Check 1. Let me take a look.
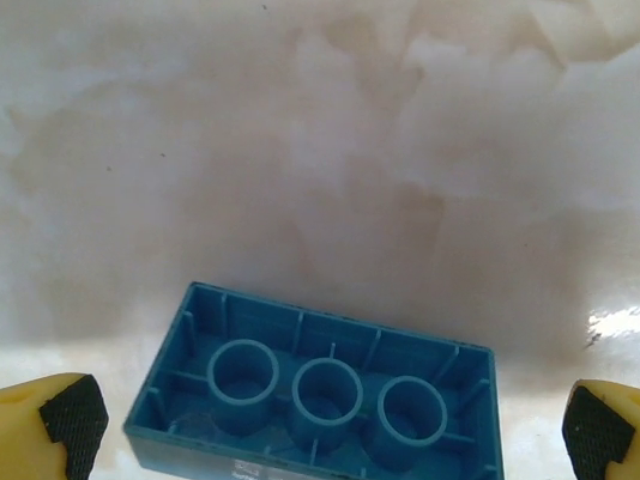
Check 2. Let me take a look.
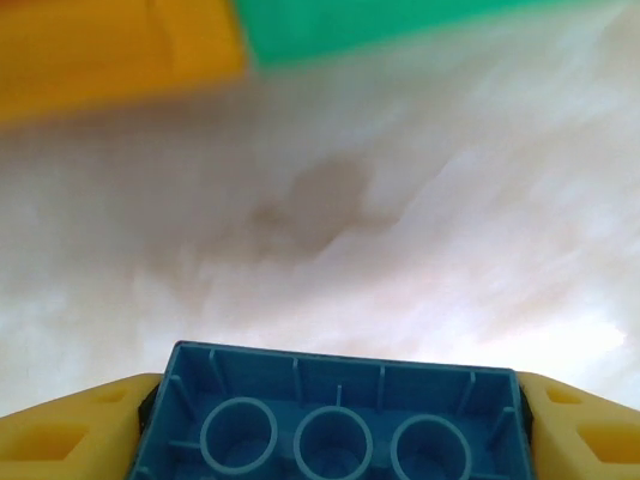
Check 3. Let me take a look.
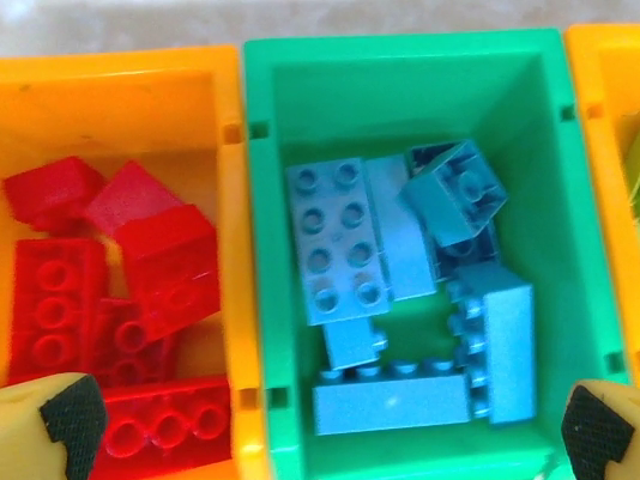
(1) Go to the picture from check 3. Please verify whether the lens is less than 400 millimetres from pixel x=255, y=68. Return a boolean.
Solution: True
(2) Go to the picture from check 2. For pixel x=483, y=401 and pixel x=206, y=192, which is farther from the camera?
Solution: Pixel x=206, y=192.
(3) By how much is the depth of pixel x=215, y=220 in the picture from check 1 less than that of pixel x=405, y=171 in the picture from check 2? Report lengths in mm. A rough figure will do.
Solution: 42 millimetres.
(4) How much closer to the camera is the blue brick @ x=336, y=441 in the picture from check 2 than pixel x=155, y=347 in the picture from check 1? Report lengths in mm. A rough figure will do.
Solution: 32 millimetres.
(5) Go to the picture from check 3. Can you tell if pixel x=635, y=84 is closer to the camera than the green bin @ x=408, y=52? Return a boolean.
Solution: False
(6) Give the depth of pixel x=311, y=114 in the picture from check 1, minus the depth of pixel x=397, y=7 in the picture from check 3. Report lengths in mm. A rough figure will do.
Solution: -163 millimetres.
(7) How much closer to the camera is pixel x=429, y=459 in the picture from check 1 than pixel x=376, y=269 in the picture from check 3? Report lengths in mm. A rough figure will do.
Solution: 88 millimetres.
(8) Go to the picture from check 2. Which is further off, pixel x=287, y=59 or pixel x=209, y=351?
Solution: Pixel x=287, y=59.
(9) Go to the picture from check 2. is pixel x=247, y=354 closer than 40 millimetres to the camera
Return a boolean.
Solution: False
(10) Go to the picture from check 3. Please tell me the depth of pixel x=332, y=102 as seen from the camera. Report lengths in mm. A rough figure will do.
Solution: 199 millimetres.
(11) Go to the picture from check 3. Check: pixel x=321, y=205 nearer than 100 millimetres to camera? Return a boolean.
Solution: False
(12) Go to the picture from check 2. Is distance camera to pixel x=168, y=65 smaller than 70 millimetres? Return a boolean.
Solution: False
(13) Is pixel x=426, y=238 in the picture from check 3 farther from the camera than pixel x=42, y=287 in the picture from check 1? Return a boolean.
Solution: True
